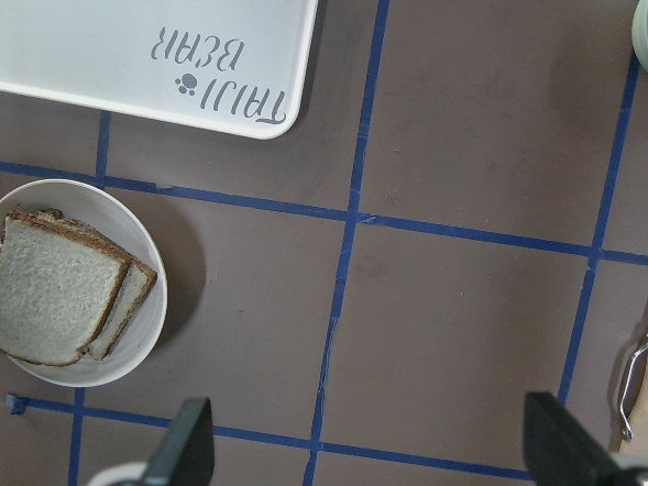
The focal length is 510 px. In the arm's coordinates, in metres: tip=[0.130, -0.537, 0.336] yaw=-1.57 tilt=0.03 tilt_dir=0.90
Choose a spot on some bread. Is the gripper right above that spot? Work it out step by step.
Bread: pixel (56, 279)
Going straight down, the gripper lands at: (349, 257)
Offset right in the image ≈ -0.270 m
Offset up in the image ≈ -0.014 m
Image right, in the arm's axes = (cos(yaw), sin(yaw)) = (cos(-1.57), sin(-1.57)) = (0.001, -1.000)
Image up, in the arm's axes = (-sin(yaw), cos(yaw)) = (1.000, 0.001)
Move = offset right × image right + offset up × image up = -0.270 × (0.001, -1.000) + (-0.014) × (1.000, 0.001) = (-0.014, 0.270) m
Target = tip + move = (0.130, -0.537) + (-0.014, 0.270) = (0.116, -0.267) m
Distance to move = √((-0.014)² + 0.270²) = 0.270 m
Lined up (within 0.02 m)? 0.270 ≥ 0.02, so no
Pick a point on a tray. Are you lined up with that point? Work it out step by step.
Tray: pixel (198, 43)
Going straight down, the gripper lands at: (349, 257)
Offset right in the image ≈ -0.138 m
Offset up in the image ≈ 0.203 m
Image right, in the arm's axes = (cos(yaw), sin(yaw)) = (cos(-1.57), sin(-1.57)) = (0.001, -1.000)
Image up, in the arm's axes = (-sin(yaw), cos(yaw)) = (1.000, 0.001)
Move = offset right × image right + offset up × image up = -0.138 × (0.001, -1.000) + 0.203 × (1.000, 0.001) = (0.203, 0.138) m
Target = tip + move = (0.130, -0.537) + (0.203, 0.138) = (0.333, -0.399) m
Distance to move = √(0.203² + 0.138²) = 0.245 m
Lined up (within 0.02 m)? 0.245 ≥ 0.02, so no
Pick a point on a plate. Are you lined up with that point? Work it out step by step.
Plate: pixel (80, 200)
Going straight down, the gripper lands at: (349, 257)
Offset right in the image ≈ -0.257 m
Offset up in the image ≈ 0.058 m
Image right, in the arm's axes = (cos(yaw), sin(yaw)) = (cos(-1.57), sin(-1.57)) = (0.001, -1.000)
Image up, in the arm's axes = (-sin(yaw), cos(yaw)) = (1.000, 0.001)
Move = offset right × image right + offset up × image up = -0.257 × (0.001, -1.000) + 0.058 × (1.000, 0.001) = (0.058, 0.257) m
Target = tip + move = (0.130, -0.537) + (0.058, 0.257) = (0.188, -0.280) m
Distance to move = √(0.058² + 0.257²) = 0.263 m
Lined up (within 0.02 m)? 0.263 ≥ 0.02, so no
